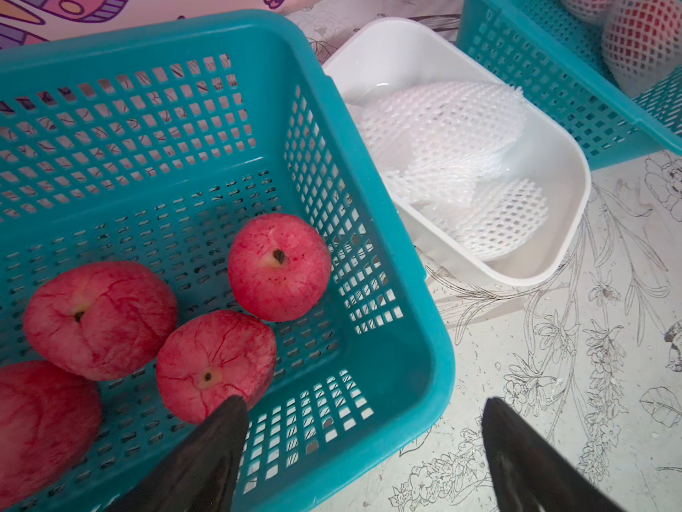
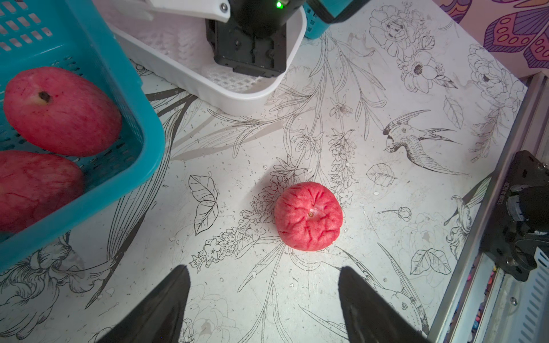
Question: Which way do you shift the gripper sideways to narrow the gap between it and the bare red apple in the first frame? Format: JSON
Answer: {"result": "left"}

